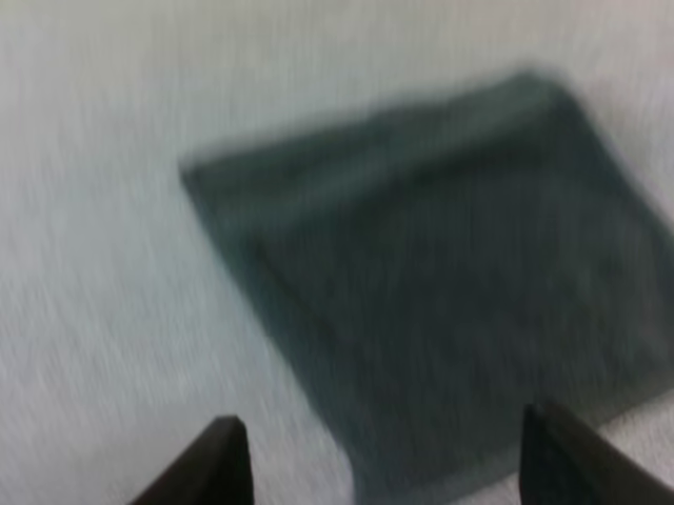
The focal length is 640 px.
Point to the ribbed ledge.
not found
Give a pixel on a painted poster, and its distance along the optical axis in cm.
can't see any painted poster
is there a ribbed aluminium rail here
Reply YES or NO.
NO
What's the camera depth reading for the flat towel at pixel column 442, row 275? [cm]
41.0 centimeters
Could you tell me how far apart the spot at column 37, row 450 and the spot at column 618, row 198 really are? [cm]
39.4 centimeters
